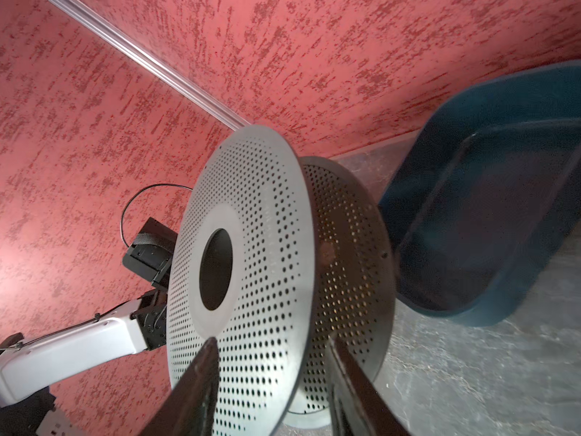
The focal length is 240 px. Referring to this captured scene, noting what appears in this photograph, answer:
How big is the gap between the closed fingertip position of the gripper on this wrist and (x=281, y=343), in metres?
0.013

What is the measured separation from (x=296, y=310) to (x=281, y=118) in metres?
0.615

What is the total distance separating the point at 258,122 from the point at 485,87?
55.5 cm

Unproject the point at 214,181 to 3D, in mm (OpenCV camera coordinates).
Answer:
(-64, -29, 199)

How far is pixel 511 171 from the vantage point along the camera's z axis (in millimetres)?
293

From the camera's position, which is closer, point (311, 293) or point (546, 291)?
point (311, 293)

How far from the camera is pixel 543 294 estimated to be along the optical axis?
232mm

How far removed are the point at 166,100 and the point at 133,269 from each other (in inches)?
21.12

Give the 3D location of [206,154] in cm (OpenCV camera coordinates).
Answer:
(-26.1, -18.5, 73.2)

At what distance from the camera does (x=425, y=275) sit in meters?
0.318

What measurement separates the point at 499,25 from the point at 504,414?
0.353 metres

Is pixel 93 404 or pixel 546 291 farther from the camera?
pixel 93 404

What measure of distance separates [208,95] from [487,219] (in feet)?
2.307

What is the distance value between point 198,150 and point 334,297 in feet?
2.235

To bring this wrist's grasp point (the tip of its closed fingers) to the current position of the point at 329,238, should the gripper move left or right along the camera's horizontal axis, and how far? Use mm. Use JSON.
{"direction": "right", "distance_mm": 37}

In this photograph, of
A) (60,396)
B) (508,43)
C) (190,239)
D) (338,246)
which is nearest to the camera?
(338,246)

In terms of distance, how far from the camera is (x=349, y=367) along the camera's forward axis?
0.258 ft

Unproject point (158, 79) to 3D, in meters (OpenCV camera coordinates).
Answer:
(-0.380, -0.373, 0.663)

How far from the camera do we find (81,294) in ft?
1.981

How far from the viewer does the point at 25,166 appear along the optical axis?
0.541m

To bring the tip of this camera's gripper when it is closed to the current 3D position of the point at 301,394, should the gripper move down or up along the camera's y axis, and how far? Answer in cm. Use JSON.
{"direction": "down", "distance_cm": 6.5}

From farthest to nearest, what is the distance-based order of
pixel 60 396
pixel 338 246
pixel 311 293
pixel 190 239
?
pixel 60 396 > pixel 190 239 > pixel 338 246 > pixel 311 293

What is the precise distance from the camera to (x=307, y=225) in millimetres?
109

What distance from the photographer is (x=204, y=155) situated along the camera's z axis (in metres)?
0.730

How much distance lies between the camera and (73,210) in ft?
1.931

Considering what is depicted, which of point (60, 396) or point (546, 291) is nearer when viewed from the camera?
point (546, 291)

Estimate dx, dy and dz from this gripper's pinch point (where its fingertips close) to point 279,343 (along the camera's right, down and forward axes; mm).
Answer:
(4, 3, 14)
